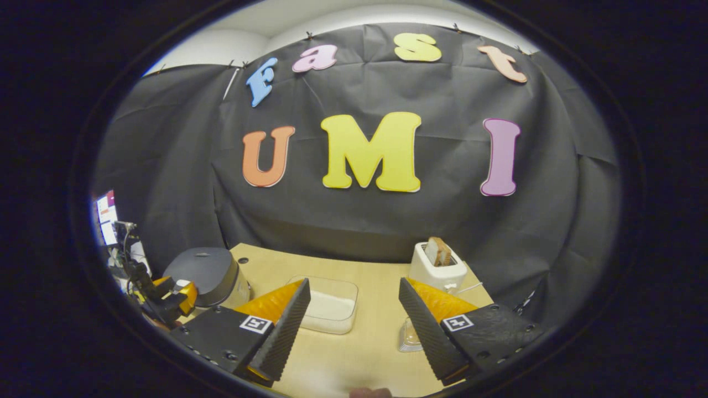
Looking at this photo, what's the depth of the rice box at (332,304) (inches)? Roughly is fine. Tell me briefly. Answer: Roughly 18 in.
What is the depth value of the spot at (444,251) (inches)? Roughly is fine. Answer in a sentence. Answer: The spot at (444,251) sits about 18 in away.
Which of these two is further from the camera: the spot at (319,246), the white toaster at (441,272)? Answer in a sentence. Answer: That would be the spot at (319,246).
Where along the depth axis is the chopstick holder at (409,336), counting from the camera (inches)? Roughly is fine. Tell me briefly. Answer: 12 in or so.
Ranking the spot at (411,160) and the spot at (317,342) by distance from the camera, which comes out farther? Answer in a sentence. Answer: The more distant is the spot at (411,160).
Estimate the distance from the camera to the spot at (365,145). (in inches) Roughly is fine. Tell me briefly. Answer: 22 in.
Determine whether the spot at (339,89) is positioned farther from the camera than the spot at (263,265). Answer: No
